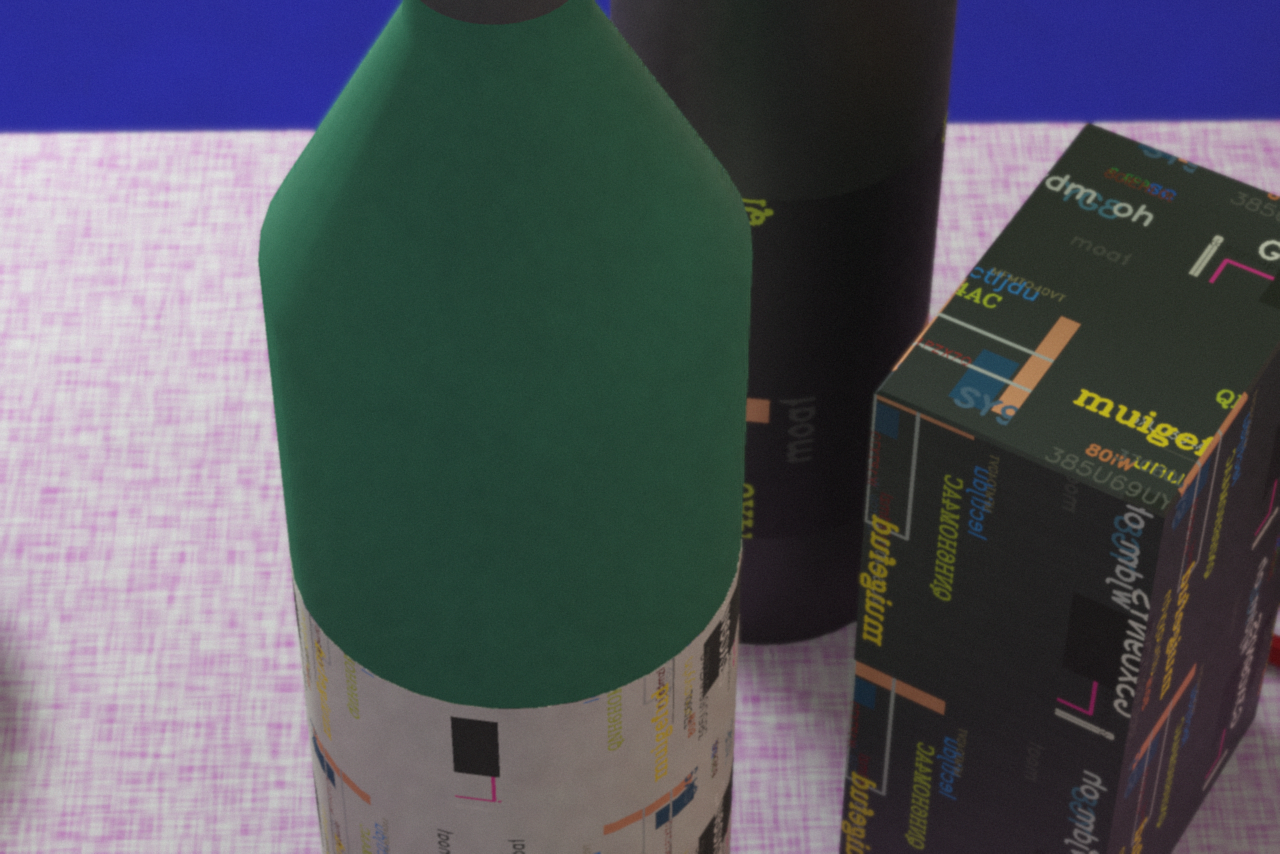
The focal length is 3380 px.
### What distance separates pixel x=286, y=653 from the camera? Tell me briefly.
Pixel x=286, y=653 has a depth from the camera of 838 millimetres.

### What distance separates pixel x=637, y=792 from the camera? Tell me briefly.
Pixel x=637, y=792 has a depth from the camera of 659 millimetres.

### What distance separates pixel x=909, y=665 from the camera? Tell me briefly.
Pixel x=909, y=665 has a depth from the camera of 723 millimetres.

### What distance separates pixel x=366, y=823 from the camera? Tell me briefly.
Pixel x=366, y=823 has a depth from the camera of 674 millimetres.

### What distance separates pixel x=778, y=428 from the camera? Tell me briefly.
Pixel x=778, y=428 has a depth from the camera of 783 millimetres.

